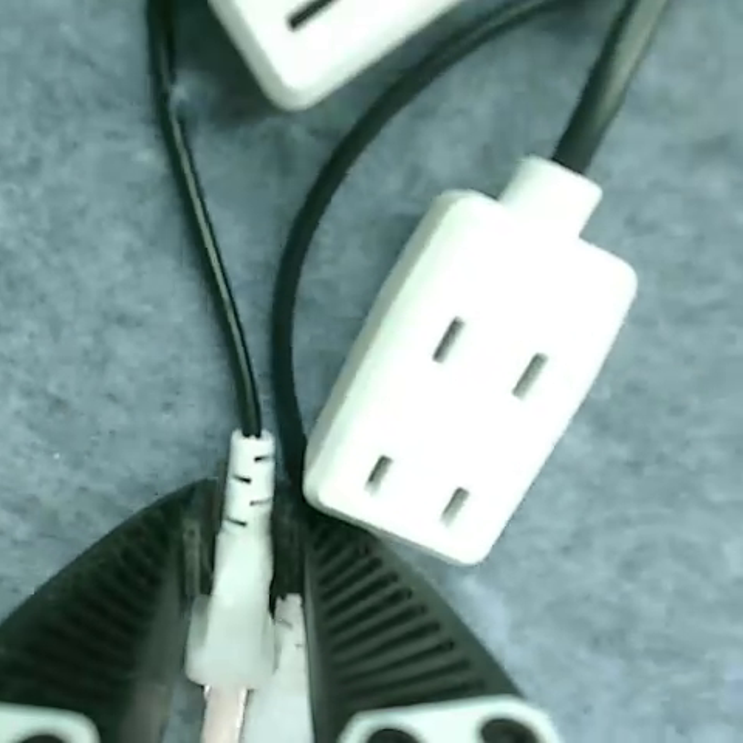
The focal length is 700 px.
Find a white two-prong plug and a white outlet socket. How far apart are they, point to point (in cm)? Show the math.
White two-prong plug: at (243, 596), depth ≈ 11.5 cm
White outlet socket: at (468, 420), depth ≈ 9.6 cm
Offset in the image plane ≈ 4.4 cm
Depth offset = 11.5 - 9.6 = 1.9 cm
Total distance = √(offset in the image plane² + depth offset²) = √(4.4² + 1.9²) = 4.8 cm
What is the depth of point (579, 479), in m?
0.121
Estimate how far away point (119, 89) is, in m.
0.101
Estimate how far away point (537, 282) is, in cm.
9.0
